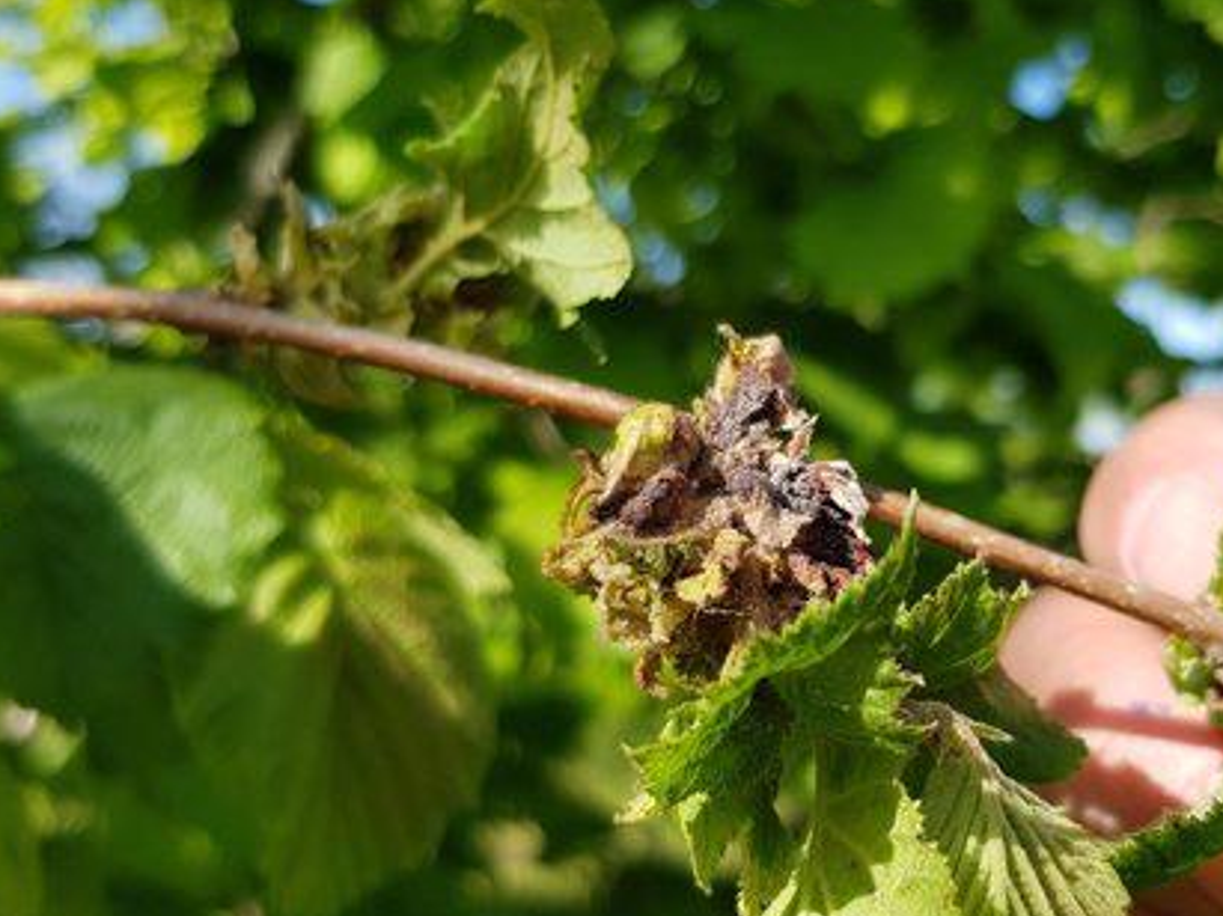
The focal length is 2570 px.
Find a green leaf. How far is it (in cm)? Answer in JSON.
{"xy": [346, 688], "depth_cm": 27.4}
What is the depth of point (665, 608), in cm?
19.1
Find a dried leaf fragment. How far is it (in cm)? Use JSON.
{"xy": [712, 521], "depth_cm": 19.2}
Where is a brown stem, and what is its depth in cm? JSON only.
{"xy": [891, 507], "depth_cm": 20.0}
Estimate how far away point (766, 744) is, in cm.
19.5
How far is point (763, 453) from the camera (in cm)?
19.5
